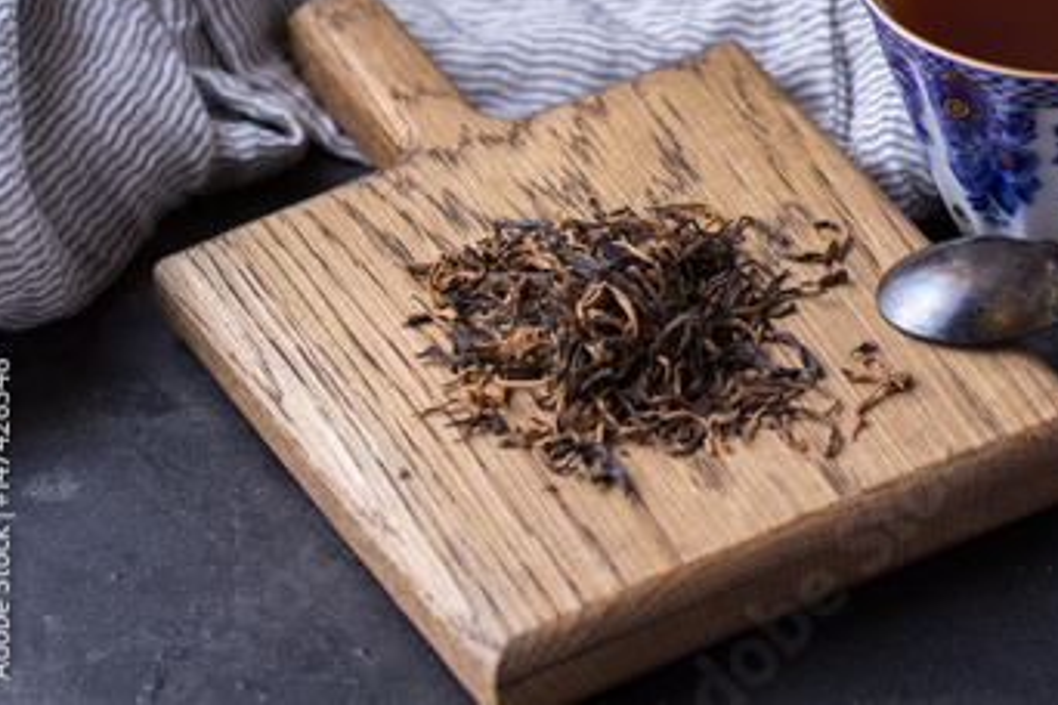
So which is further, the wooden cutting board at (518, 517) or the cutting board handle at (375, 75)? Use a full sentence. Of the two, the wooden cutting board at (518, 517) and the cutting board handle at (375, 75), the farther is the cutting board handle.
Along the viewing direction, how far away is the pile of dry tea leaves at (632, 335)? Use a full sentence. The distance between the camera and the pile of dry tea leaves at (632, 335) comes out to 578 mm.
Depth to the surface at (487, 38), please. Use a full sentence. The surface at (487, 38) has a depth from the camera of 705 mm.
